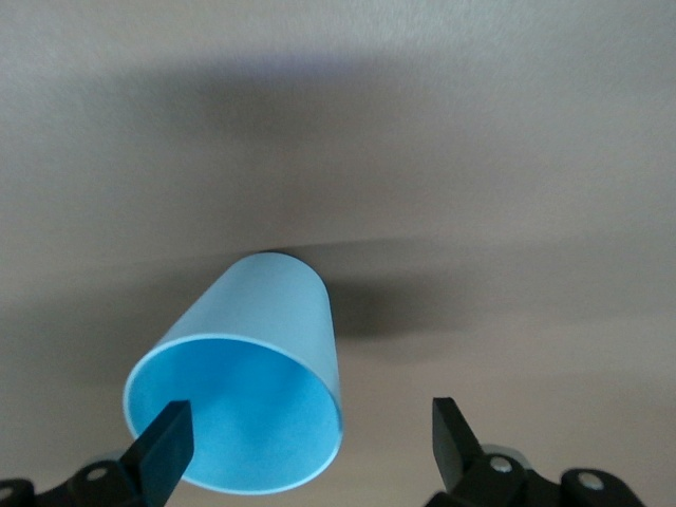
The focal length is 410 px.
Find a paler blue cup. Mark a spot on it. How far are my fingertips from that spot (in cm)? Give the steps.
Where the fingertips would meet: pixel (313, 404), depth ≈ 16.4 cm
Paler blue cup: pixel (249, 354), depth ≈ 21.1 cm
Forward = object depth - fingertip depth = 21.1 - 16.4 = 4.7 cm
Right of the fingertips ≈ -3.6 cm
Down from the fingertips ≈ -0.8 cm
Distance = √(forward² + right² + down²) = √(4.7² + (-3.6)² + (-0.8)²) = 6.0 cm
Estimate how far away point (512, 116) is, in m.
0.171
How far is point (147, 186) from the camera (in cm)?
19.1
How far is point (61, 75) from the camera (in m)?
0.170
